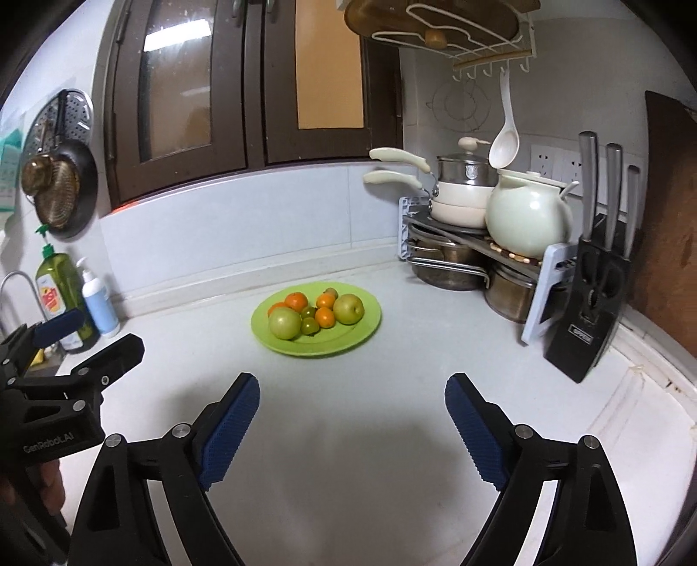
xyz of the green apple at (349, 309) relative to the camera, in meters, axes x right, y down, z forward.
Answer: (-0.004, 0.015, 0.413)
